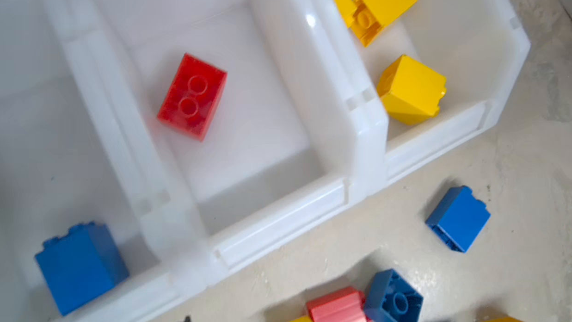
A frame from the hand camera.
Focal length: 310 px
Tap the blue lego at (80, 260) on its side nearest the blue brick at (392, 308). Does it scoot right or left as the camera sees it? left
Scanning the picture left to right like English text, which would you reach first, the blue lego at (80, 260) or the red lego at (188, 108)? the blue lego
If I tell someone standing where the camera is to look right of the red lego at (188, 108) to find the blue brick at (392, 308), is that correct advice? yes
